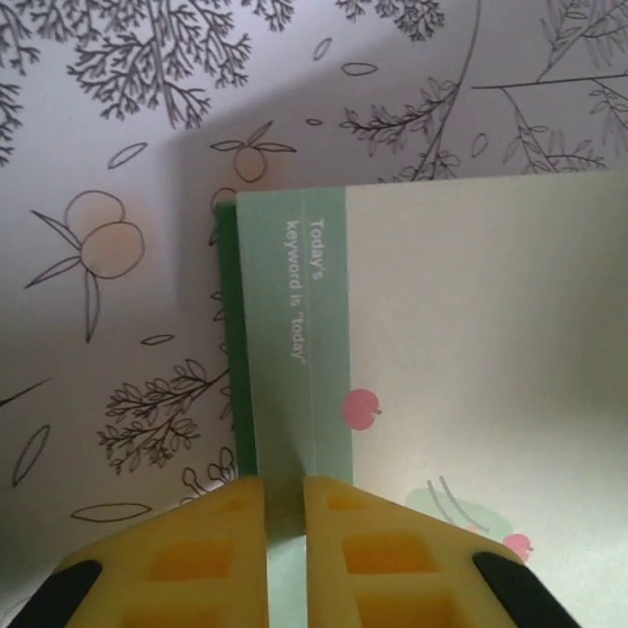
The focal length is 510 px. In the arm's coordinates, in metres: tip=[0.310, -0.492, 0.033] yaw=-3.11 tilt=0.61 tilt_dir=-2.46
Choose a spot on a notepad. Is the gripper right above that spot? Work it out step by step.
Notepad: at (482, 340)
Spot straight below the gripper: (264, 484)
Offset right in the picture ≈ 0.054 m
Offset up in the picture ≈ 0.024 m
Picture right, in the arm's axes = (cos(yaw), sin(yaw)) = (cos(-3.11), sin(-3.11)) = (-1.000, -0.032)
Picture up, in the arm's axes = (-sin(yaw), cos(yaw)) = (0.032, -1.000)
Move = offset right * picture right + offset up * picture up = 0.054 * (-1.000, -0.032) + 0.024 * (0.032, -1.000) = (-0.053, -0.026) m
Target = tip + move = (0.310, -0.492) + (-0.053, -0.026) = (0.257, -0.518) m
Length of the move = sqrt((-0.053)^2 + (-0.026)^2) = 0.059 m
Lined up (within 0.02 m)? 0.059 >= 0.02, so no
